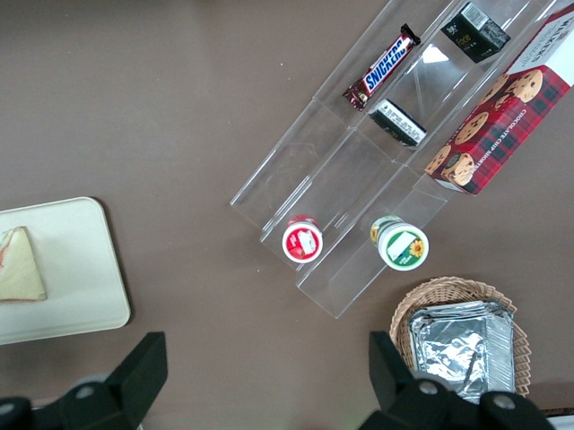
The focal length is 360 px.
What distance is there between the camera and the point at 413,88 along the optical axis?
578mm

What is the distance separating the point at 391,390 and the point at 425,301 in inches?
22.46

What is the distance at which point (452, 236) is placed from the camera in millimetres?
623

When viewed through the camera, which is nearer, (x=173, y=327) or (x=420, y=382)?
(x=420, y=382)

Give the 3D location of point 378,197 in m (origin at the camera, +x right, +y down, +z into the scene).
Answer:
(0.141, -0.025, 0.589)

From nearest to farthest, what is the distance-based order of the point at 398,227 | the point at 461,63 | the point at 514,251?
the point at 398,227 → the point at 461,63 → the point at 514,251

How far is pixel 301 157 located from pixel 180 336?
410 mm

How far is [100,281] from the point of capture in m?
0.67

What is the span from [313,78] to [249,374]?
1.829ft

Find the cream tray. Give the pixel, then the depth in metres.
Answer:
(76, 270), 0.668 metres

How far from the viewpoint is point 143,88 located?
1.966ft

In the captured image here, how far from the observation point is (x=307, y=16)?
22.42 inches

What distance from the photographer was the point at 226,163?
0.62 m

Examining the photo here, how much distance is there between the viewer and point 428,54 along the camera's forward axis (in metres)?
0.56

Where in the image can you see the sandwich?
[20,263]

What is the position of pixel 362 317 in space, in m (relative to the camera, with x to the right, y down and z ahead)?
(0.130, 0.196, 0.661)

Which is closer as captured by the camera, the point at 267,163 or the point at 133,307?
the point at 267,163

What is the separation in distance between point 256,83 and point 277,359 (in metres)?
0.50

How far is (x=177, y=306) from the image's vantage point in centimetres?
67.2
